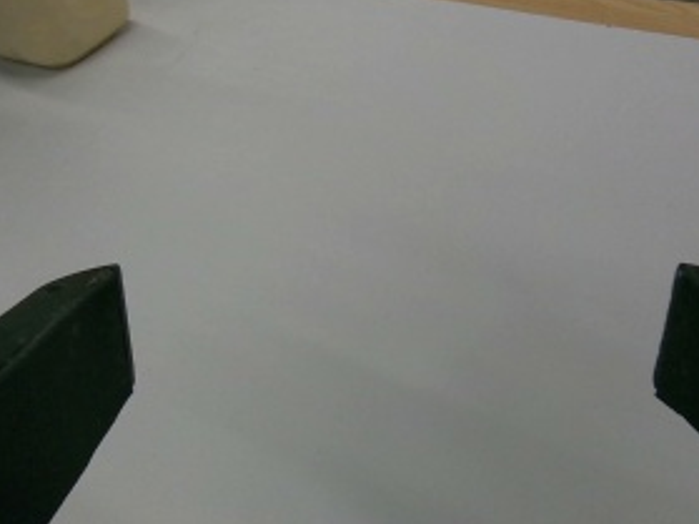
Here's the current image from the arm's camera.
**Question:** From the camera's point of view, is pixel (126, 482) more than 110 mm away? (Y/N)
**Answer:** Y

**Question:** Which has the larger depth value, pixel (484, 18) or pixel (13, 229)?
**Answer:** pixel (484, 18)

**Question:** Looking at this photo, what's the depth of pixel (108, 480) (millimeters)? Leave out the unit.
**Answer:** 169

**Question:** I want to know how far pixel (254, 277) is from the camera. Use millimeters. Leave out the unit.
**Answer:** 219

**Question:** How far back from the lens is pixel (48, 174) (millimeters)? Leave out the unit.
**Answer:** 270

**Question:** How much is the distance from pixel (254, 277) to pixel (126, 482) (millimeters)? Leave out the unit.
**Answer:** 86

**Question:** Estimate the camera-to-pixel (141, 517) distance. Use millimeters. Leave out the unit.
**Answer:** 162

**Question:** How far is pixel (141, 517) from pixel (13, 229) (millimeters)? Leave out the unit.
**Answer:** 154

